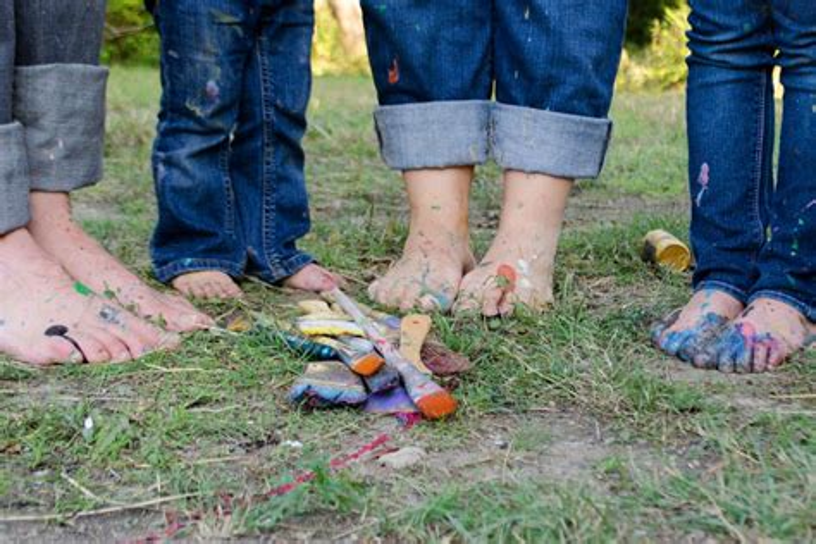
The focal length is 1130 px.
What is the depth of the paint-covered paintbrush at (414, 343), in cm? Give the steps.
Edges: (424, 314), (424, 372)
Real size across the view ≈ 8.8 cm
Apparent size = 372 - 314 = 58 px
Depth = focal length · real size / apparent size = 1130 · 8.8 / 58 = 171.4 cm
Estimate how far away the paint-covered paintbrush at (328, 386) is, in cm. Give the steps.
Edges: (288, 391), (366, 390)
Real size across the view ≈ 10.5 cm
Apparent size = √((366 - 288)² + (391 - 390)²) = 78 px
Depth = focal length · real size / apparent size = 1130 · 10.5 / 78 = 152.1 cm
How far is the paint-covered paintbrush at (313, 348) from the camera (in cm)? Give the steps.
Edges: (280, 337), (339, 356)
Real size across the view ≈ 9.2 cm
Apparent size = √((339 - 280)² + (356 - 337)²) = 62 px
Depth = focal length · real size / apparent size = 1130 · 9.2 / 62 = 167.7 cm
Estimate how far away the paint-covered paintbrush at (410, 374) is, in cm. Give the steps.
Edges: (325, 291), (449, 415)
Real size across the view ≈ 23.1 cm
Apparent size = √((449 - 325)² + (415 - 291)²) = 175 px
Depth = focal length · real size / apparent size = 1130 · 23.1 / 175 = 149.2 cm
